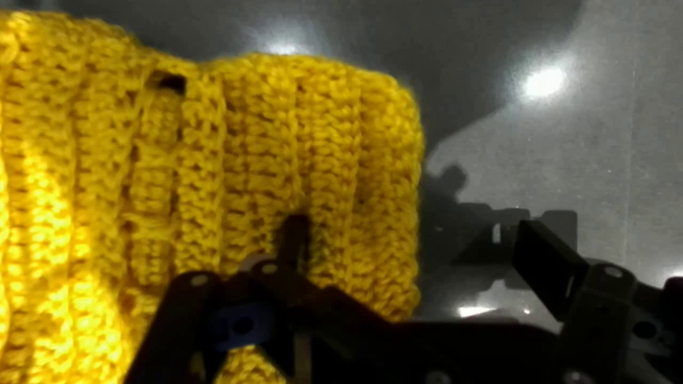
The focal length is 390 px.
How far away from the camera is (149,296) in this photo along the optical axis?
0.467ft

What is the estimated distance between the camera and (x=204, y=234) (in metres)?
0.142

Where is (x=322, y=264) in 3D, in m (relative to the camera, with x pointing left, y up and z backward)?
(0.008, -0.027, -0.147)

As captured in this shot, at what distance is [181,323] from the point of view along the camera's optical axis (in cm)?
9.0

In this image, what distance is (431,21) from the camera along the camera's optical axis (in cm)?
16.6

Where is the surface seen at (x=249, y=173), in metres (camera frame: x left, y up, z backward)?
(0.035, 0.007, -0.146)

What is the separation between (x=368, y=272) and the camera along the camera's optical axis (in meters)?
0.151

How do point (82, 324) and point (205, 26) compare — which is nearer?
point (82, 324)

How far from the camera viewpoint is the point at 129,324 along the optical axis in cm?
14.2

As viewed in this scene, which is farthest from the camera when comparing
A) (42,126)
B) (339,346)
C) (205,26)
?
(205,26)

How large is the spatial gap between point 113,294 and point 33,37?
0.309 ft

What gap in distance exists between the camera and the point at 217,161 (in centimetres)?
14.3

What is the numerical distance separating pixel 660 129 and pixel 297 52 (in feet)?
0.531

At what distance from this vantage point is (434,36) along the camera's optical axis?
0.166m

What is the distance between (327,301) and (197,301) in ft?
0.109

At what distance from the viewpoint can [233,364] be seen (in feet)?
0.469

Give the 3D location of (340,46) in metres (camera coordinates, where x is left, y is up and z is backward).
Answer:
(0.001, 0.062, -0.165)

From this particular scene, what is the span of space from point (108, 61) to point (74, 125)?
1.02 inches

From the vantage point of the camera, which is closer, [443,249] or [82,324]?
[82,324]

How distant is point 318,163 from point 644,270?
0.153 meters

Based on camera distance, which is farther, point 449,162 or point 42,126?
point 449,162

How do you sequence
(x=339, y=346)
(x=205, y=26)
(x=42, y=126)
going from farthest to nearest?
1. (x=205, y=26)
2. (x=42, y=126)
3. (x=339, y=346)

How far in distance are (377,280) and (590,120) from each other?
0.116 meters
